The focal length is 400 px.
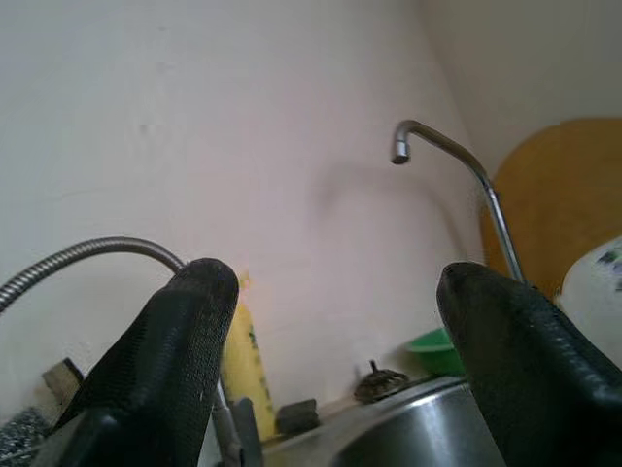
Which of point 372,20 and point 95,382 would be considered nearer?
point 95,382

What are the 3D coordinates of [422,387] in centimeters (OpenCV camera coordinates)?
(13.5, 19.1, 49.4)

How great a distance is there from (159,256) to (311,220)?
0.844ft

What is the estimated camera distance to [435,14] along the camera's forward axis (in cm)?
82.4

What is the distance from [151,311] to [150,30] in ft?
2.085

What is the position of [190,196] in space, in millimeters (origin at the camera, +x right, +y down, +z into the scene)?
(-166, -51, 530)

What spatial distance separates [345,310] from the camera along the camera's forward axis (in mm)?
565

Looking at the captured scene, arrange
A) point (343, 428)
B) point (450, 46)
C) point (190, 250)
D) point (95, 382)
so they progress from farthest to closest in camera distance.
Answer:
point (450, 46)
point (190, 250)
point (343, 428)
point (95, 382)

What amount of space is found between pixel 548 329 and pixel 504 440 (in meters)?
0.025

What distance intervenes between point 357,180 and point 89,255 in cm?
41.1

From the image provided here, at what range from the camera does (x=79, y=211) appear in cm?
47.8

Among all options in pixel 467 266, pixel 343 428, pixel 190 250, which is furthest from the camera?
pixel 190 250

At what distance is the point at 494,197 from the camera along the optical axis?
0.583 m

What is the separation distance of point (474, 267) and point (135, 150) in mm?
523

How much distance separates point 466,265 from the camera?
9.7 centimetres

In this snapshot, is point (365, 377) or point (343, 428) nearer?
point (343, 428)

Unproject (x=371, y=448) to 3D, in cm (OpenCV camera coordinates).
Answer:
(6.1, 22.5, 41.8)

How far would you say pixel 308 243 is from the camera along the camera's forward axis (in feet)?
1.876

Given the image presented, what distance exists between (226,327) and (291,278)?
455mm

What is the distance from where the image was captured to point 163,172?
527 mm

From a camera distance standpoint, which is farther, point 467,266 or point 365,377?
point 365,377

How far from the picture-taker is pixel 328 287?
1.853 ft

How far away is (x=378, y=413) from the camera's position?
457 millimetres
